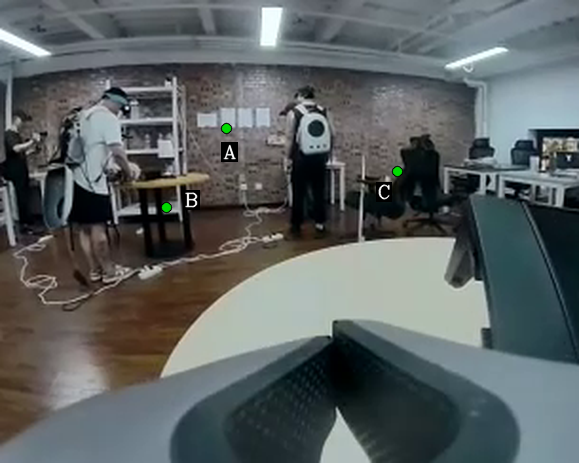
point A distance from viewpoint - 4.18 m
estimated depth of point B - 3.99 m
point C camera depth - 4.82 m
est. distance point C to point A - 3.04 m
